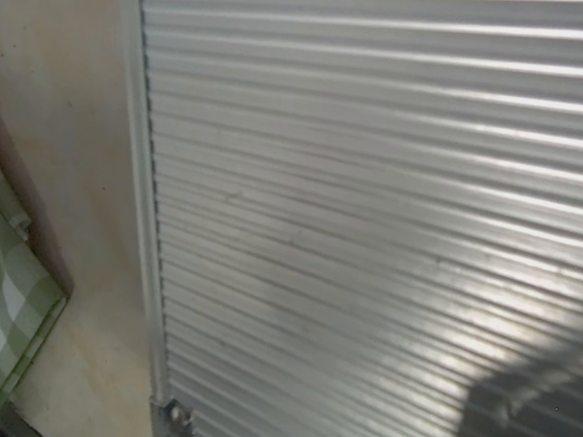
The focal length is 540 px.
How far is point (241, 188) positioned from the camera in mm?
126

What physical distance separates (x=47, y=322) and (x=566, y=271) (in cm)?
28.6

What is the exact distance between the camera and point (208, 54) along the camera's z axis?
0.122m

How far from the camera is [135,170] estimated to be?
0.151 m

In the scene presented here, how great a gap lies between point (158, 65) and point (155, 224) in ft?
0.123

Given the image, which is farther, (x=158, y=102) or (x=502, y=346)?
(x=158, y=102)

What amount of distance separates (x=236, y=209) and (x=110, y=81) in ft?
0.383

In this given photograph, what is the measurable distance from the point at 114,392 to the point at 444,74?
0.825ft

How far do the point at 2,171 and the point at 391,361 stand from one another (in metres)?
0.269

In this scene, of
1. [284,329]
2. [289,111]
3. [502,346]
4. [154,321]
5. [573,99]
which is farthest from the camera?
[154,321]

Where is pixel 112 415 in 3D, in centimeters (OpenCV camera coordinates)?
(-7.4, 8.1, 30.3)

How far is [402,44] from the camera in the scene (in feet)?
0.278

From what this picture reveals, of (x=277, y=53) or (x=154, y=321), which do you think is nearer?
(x=277, y=53)

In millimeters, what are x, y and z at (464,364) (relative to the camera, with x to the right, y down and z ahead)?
(30, 24, 93)

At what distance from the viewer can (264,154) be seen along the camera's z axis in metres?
0.117

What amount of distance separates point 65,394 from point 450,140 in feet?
0.989

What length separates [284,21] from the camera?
0.102 m

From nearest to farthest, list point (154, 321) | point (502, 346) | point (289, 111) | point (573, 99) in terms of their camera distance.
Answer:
point (573, 99)
point (502, 346)
point (289, 111)
point (154, 321)

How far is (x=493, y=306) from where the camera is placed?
8.5cm

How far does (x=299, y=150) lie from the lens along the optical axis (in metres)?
0.109

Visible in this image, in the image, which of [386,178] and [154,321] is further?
[154,321]

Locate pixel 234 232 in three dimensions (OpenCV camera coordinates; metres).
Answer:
(-0.011, 0.002, 0.131)

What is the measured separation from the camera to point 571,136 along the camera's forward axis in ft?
0.220
